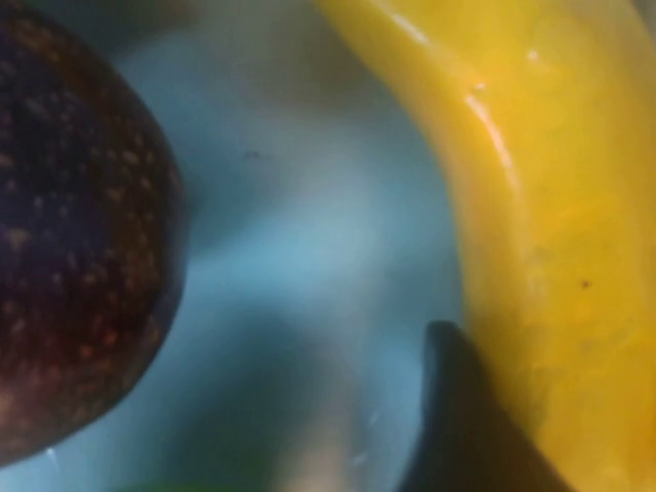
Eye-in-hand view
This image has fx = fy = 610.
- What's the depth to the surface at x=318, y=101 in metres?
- 0.104 m
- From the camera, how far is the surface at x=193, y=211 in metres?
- 0.109 m
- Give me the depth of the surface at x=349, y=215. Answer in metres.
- 0.114 m
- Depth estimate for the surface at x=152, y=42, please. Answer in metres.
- 0.101 m
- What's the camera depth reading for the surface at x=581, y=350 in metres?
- 0.091 m
